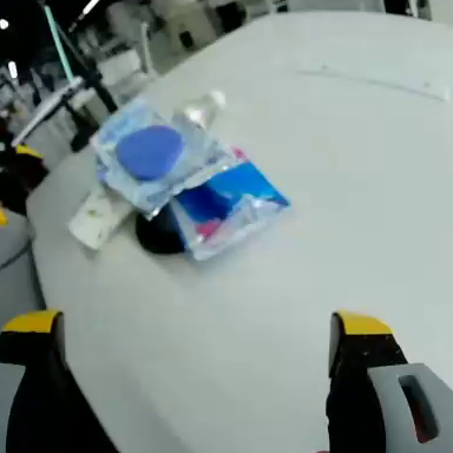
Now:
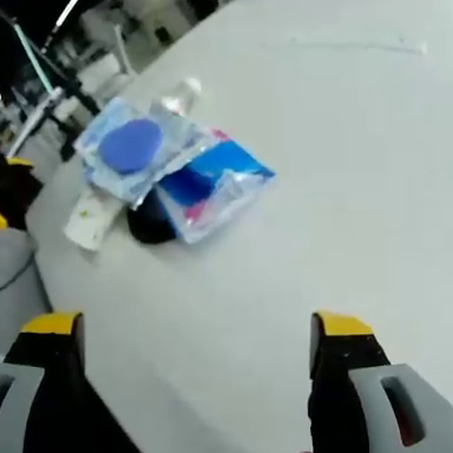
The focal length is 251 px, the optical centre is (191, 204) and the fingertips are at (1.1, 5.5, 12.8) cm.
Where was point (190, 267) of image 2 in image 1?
[196, 283]
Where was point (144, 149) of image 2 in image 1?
[164, 157]
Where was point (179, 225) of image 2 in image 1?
[189, 240]
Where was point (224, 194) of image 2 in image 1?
[241, 217]
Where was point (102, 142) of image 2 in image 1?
[119, 142]
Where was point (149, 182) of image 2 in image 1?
[167, 194]
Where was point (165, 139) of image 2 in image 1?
[186, 151]
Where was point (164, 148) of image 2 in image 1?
[184, 160]
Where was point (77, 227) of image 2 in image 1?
[83, 225]
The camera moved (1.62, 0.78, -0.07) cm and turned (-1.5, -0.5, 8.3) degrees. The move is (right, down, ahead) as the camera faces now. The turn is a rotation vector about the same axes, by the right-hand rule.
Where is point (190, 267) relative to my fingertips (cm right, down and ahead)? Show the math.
Match in image 1: (196, 283)
Lens distortion: small
Corrected for the turn = (196, 283) rotated by (1.5, 0.5, -8.3) degrees = (209, 274)
Parallax in x = 209 - 190 = 19 px
Pixels from centre = 209 - 191 = 18 px
Depth = (focal length × move right - pixels from centre × move ahead) / parallax = (251 × 1.62 - 18 × (-0.07)) / 19 = (406.62 - (-1.26)) / 19 = 407.88 / 19 = 21.5 cm
Right of the camera = (x - centre x) × depth / focal length = (190 - 191) × 21.5 / 251 = -0.1 cm
Down from the camera = (y - centre y) × depth / focal length = (267 - 204) × 21.5 / 251 = 5.4 cm
From the fingertips = (right, down, depth) - fingertips = (-0.1, 5.4, 21.5) - (1.1, 5.5, 12.8) = (-1.2, -0.1, 8.7) cm
Between the fingers? no
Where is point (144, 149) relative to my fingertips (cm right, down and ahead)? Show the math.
Match in image 1: (164, 157)
Lens distortion: too large to triangulate
Estimated depth ≈ 24.9 cm
Right of the camera ≈ -4.8 cm
Down from the camera ≈ -5.7 cm
From the fingertips = (right, down, depth) - fingertips = (-4.8, -5.7, 24.9) - (1.1, 5.5, 12.8) = (-5.9, -11.2, 12.1) cm
Between the fingers? no
